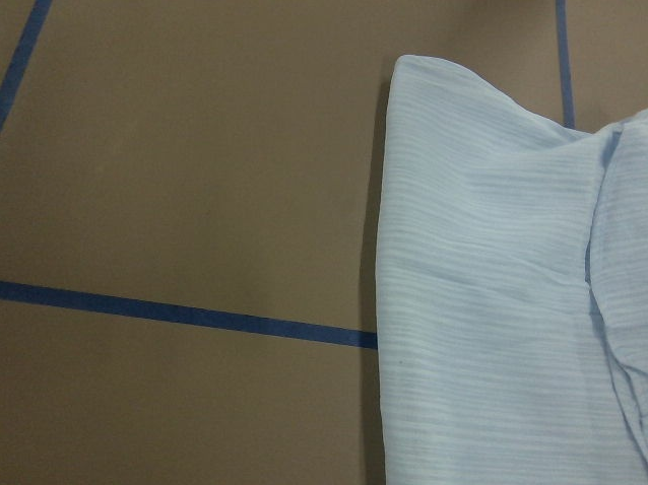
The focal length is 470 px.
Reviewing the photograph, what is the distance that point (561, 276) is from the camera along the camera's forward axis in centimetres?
33.0

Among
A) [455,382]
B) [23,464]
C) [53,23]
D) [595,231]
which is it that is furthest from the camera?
[595,231]

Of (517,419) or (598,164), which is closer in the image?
(517,419)

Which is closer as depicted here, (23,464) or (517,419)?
(23,464)

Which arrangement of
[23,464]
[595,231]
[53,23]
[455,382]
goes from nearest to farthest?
[23,464] → [455,382] → [53,23] → [595,231]

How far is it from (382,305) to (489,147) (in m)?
0.153

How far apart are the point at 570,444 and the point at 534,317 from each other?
0.080 meters

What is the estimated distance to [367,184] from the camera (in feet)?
1.051

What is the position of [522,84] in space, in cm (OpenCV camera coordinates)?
(15.8, -12.6, 37.7)

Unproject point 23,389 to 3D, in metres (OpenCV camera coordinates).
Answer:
(-0.154, 0.075, 0.241)

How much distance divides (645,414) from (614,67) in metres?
0.283

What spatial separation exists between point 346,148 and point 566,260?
0.571 feet

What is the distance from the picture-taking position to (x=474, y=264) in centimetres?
31.7

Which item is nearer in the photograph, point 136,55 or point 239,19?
point 136,55

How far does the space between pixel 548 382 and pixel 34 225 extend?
32.3 centimetres

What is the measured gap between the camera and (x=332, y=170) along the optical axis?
1.042 ft

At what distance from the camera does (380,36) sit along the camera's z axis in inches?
14.26

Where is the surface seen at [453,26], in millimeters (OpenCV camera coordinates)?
(104, -173, 380)

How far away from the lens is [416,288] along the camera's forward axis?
30.1 cm

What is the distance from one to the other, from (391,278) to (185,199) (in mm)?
137

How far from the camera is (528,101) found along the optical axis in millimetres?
372

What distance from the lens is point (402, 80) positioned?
1.141ft

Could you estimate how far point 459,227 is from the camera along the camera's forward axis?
323 mm
